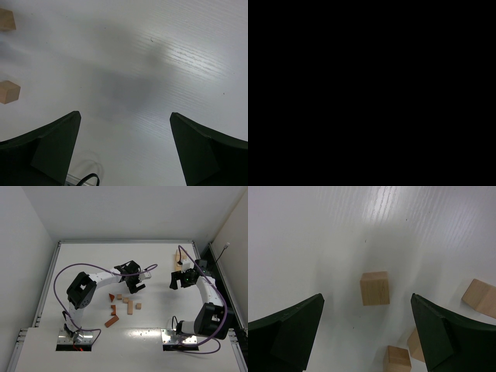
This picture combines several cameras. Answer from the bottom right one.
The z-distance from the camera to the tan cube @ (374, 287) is 6.2 inches.
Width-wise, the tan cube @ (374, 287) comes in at 1.1 inches.
